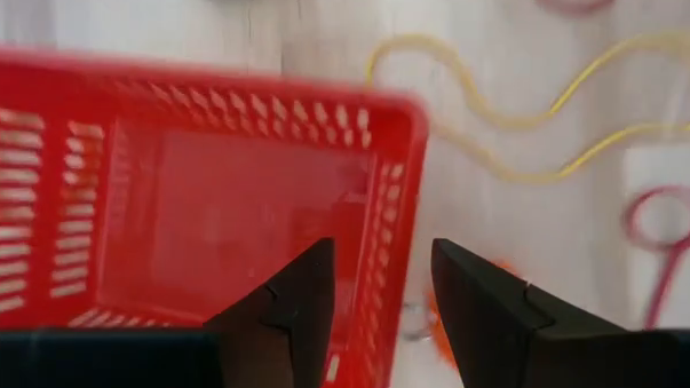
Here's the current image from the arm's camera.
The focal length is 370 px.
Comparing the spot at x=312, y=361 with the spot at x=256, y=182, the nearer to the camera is the spot at x=312, y=361.
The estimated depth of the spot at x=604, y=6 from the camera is 14.7 centimeters.
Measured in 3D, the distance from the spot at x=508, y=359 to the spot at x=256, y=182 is 12.6 centimeters.
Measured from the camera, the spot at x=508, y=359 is 6.4 centimeters away.
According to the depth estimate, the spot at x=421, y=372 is 16.0 centimeters from the camera.
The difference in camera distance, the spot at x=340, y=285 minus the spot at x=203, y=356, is 12.5 centimeters.
